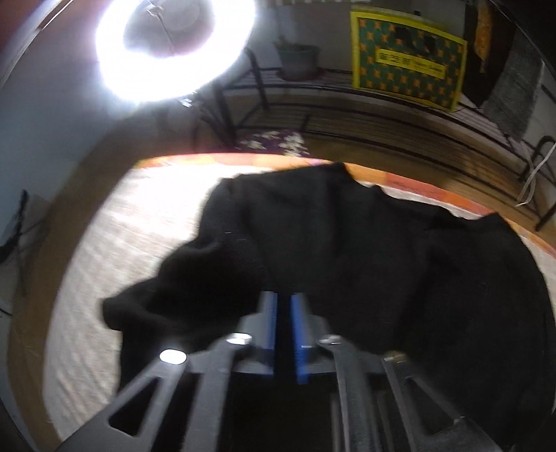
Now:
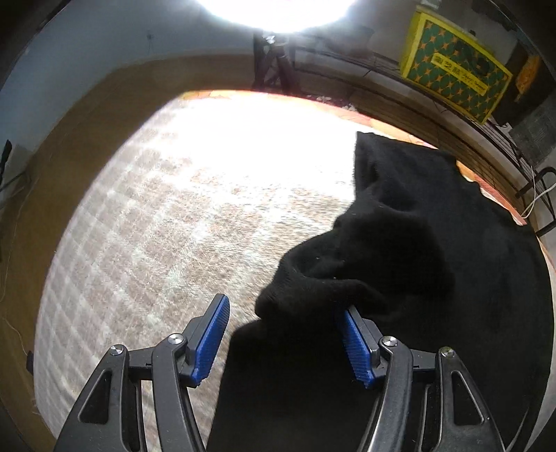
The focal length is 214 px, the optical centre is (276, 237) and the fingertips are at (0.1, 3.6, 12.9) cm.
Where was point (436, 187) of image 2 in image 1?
[303, 208]
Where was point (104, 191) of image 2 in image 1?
[86, 247]
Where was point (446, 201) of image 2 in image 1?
[310, 221]
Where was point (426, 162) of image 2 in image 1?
[294, 184]
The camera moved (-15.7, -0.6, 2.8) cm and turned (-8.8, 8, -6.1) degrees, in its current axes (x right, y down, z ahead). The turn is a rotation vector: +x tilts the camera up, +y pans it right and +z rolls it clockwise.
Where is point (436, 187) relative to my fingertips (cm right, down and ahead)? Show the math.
In image 1: (303, 208)
Lens distortion: too large to triangulate
Depth by eye ≈ 16.3 cm
Right of the camera ≈ 15.8 cm
Down from the camera ≈ -5.0 cm
From the fingertips = (right, down, depth) − fingertips = (15.8, -5.0, 16.3) − (0.1, 3.6, 12.9) = (15.7, -8.6, 3.4) cm
Is that point where the fingertips would close? no
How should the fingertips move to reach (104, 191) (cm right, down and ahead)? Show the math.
In image 1: (86, 247)
Lens distortion: too large to triangulate
Depth by eye ≈ 18.0 cm
Right of the camera ≈ -19.7 cm
Down from the camera ≈ -5.3 cm
From the fingertips = (right, down, depth) − fingertips = (-19.7, -5.3, 18.0) − (0.1, 3.6, 12.9) = (-19.8, -8.9, 5.1) cm
Is that point where the fingertips would close? no
